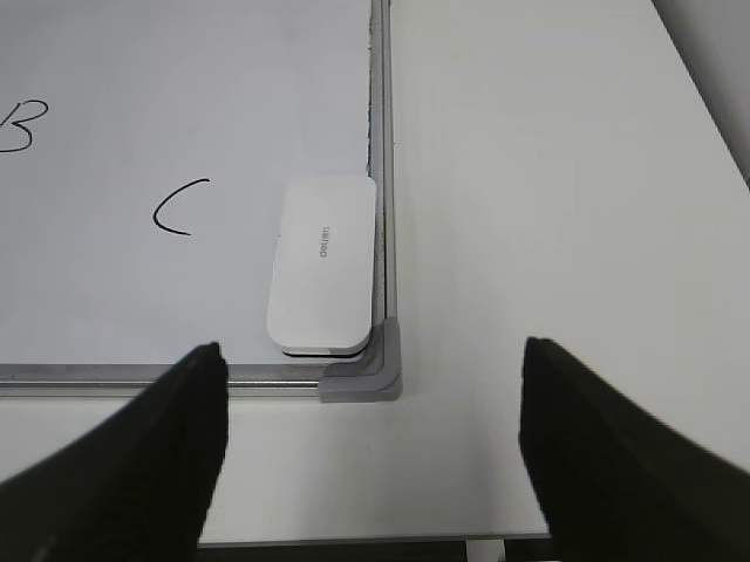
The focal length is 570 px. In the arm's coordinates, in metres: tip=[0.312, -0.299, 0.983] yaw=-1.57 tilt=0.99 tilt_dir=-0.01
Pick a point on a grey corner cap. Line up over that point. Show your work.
Grey corner cap: at (374, 372)
Going straight down, the gripper lands at: (364, 527)
Gap right in the picture ~ 0.007 m
Gap up in the picture ~ 0.079 m
Picture right, in the arm's axes = (cos(yaw), sin(yaw)) = (cos(-1.57), sin(-1.57)) = (0.001, -1.000)
Picture up, in the arm's axes = (-sin(yaw), cos(yaw)) = (1.000, 0.001)
Move = gap right * picture right + gap up * picture up = 0.007 * (0.001, -1.000) + 0.079 * (1.000, 0.001) = (0.079, -0.007) m
Goal = tip + move = (0.312, -0.299) + (0.079, -0.007) = (0.391, -0.306) m
Distance to move = sqrt(0.079**2 + (-0.007)**2) = 0.079 m
Lined up to begin with (within 0.02 m)? 0.079 >= 0.02, so no
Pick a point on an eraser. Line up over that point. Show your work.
Eraser: at (325, 261)
Going straight down, the gripper lands at: (364, 527)
Gap right in the picture ~ -0.023 m
Gap up in the picture ~ 0.147 m
Picture right, in the arm's axes = (cos(yaw), sin(yaw)) = (cos(-1.57), sin(-1.57)) = (0.001, -1.000)
Picture up, in the arm's axes = (-sin(yaw), cos(yaw)) = (1.000, 0.001)
Move = gap right * picture right + gap up * picture up = -0.023 * (0.001, -1.000) + 0.147 * (1.000, 0.001) = (0.147, 0.023) m
Goal = tip + move = (0.312, -0.299) + (0.147, 0.023) = (0.459, -0.276) m
Distance to move = sqrt(0.147**2 + 0.023**2) = 0.149 m
Lined up to begin with (within 0.02 m)? 0.149 >= 0.02, so no
